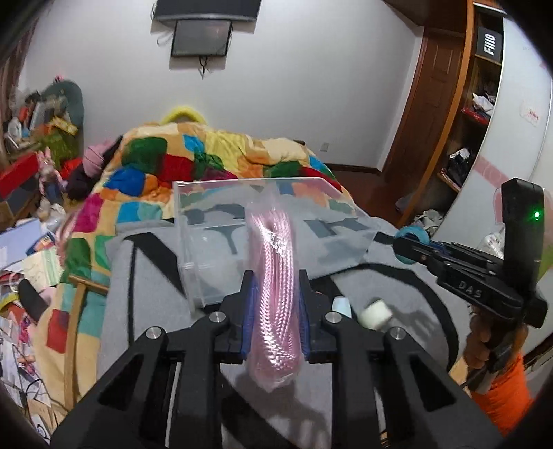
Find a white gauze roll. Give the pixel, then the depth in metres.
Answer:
(376,313), 0.201 metres

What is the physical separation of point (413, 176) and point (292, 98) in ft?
4.710

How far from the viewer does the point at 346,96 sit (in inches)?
65.32

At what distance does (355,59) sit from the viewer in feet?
4.607

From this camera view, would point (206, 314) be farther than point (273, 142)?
No

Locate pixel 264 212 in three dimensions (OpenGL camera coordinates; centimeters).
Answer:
(-0.8, 0.7, -15.2)

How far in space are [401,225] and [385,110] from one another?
53.40 inches

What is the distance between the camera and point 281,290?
4.50 inches

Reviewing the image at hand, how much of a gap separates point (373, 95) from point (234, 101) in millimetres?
1392

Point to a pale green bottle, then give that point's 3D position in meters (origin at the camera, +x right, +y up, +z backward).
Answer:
(342, 305), at (0.078, -0.098, -0.230)

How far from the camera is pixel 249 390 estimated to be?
0.149 meters

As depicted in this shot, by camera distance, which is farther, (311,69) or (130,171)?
(311,69)

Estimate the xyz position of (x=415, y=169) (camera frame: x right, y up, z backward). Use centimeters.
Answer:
(144.1, 55.7, -180.0)

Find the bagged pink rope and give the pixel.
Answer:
(277, 286)

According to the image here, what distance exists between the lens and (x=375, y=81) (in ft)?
5.257

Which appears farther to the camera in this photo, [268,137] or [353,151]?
[353,151]

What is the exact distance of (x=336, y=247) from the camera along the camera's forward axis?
253mm

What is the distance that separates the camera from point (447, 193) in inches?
51.41

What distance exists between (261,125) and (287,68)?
1.782 ft

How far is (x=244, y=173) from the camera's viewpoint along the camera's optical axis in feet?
2.621
